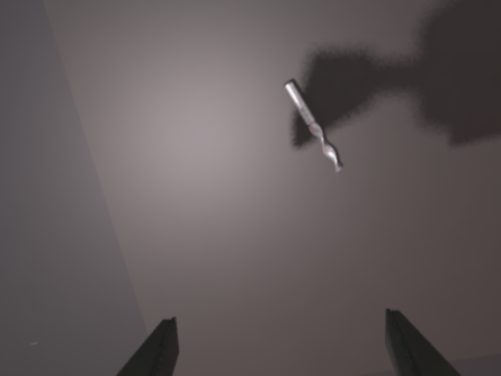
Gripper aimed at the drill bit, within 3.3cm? no
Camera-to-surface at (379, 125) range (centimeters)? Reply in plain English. 29.5cm from the camera.
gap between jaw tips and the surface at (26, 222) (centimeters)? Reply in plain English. 23.2cm away.
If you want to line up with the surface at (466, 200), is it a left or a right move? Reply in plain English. For the surface at (466, 200), it's right.
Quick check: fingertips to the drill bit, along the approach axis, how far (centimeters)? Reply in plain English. About 14.3cm.
